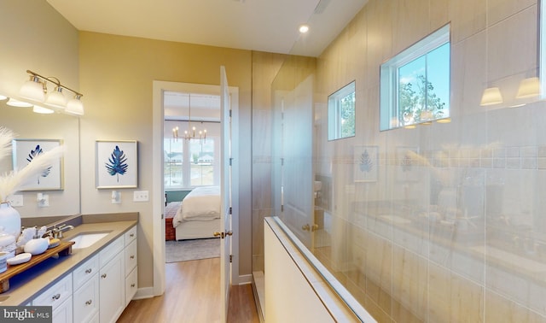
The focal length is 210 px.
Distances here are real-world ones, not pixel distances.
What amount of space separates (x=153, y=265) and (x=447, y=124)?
9.46 ft

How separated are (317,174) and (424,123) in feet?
2.76

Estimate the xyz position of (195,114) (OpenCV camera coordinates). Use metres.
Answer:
(-2.18, -1.34, 6.07)

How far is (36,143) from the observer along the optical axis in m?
1.75

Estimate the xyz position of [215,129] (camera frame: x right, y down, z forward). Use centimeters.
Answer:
(-180, -100, 670)

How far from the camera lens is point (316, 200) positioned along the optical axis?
6.04 ft

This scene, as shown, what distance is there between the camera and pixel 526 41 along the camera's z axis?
805 mm

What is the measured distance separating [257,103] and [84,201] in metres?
2.14

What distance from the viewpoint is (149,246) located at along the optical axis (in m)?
2.38

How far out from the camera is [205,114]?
611cm

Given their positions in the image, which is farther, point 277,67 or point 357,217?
point 277,67

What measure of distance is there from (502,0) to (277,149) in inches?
77.8

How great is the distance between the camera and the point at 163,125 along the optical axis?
2463 mm

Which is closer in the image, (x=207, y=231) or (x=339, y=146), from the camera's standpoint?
(x=339, y=146)

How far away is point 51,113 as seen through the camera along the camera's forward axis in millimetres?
1945

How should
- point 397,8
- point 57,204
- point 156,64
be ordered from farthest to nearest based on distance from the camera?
1. point 156,64
2. point 57,204
3. point 397,8

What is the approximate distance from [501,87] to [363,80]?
2.53ft

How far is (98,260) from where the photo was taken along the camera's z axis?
66.7 inches

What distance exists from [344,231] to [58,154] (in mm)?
2618

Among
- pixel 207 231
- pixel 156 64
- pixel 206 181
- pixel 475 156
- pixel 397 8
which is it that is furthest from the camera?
pixel 206 181

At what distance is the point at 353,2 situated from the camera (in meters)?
1.52

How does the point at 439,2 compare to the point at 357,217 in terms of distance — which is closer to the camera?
the point at 439,2

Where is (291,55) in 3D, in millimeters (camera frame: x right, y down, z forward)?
(198, -1147, 2320)
